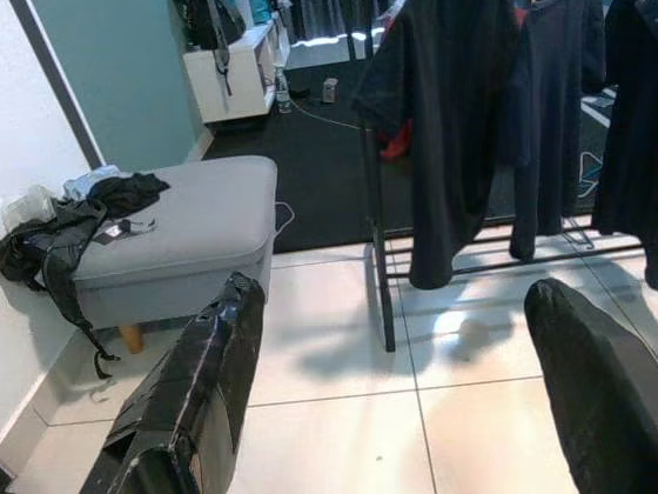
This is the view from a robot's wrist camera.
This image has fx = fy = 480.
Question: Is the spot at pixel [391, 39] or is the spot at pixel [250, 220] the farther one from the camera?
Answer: The spot at pixel [250, 220]

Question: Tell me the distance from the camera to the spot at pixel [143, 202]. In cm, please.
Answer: ~112.9 cm

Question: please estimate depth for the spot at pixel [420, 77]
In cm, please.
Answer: ~76.0 cm

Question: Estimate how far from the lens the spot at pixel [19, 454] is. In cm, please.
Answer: ~95.8 cm

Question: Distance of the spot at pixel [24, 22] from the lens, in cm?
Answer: ~115.6 cm

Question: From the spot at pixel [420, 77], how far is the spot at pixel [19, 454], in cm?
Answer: ~104.0 cm

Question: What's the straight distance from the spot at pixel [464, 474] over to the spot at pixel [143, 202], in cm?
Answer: ~89.0 cm

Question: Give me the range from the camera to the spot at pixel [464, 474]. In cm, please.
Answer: ~83.0 cm

